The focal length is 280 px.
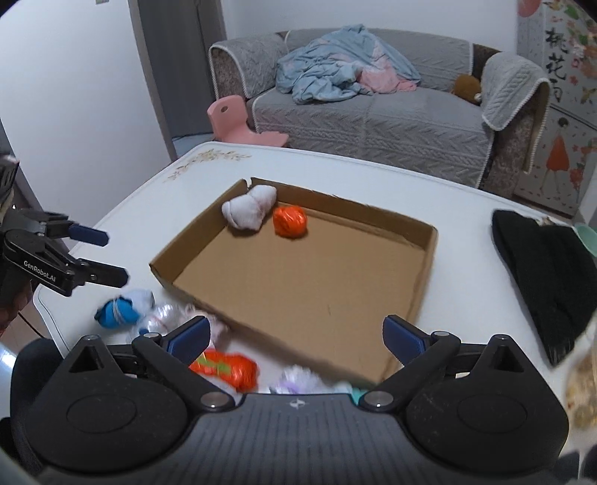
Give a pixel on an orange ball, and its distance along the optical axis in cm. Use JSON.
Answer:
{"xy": [290, 221], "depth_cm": 39.4}

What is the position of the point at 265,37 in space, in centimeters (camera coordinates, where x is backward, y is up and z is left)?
(-130.1, 132.4, 18.3)

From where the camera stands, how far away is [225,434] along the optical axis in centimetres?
4.4

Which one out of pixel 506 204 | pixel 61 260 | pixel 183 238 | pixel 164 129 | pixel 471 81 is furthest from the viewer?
pixel 164 129

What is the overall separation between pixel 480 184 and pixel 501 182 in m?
0.114

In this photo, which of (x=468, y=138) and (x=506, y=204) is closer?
(x=506, y=204)

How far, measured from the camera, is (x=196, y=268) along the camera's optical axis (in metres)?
0.389

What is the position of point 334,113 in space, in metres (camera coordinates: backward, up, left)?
(-1.127, 0.635, -0.177)

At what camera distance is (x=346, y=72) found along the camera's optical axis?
3.627ft

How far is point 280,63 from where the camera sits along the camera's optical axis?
1.321 metres

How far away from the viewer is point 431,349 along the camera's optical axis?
0.079 m

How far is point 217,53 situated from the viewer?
1115 mm

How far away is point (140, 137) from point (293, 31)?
46.86 inches

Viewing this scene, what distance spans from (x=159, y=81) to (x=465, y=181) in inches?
93.18

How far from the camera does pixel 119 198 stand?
130.4 cm

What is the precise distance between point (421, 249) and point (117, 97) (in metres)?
1.563

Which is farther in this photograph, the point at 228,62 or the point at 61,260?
the point at 228,62

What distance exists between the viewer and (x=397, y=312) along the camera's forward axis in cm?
30.3
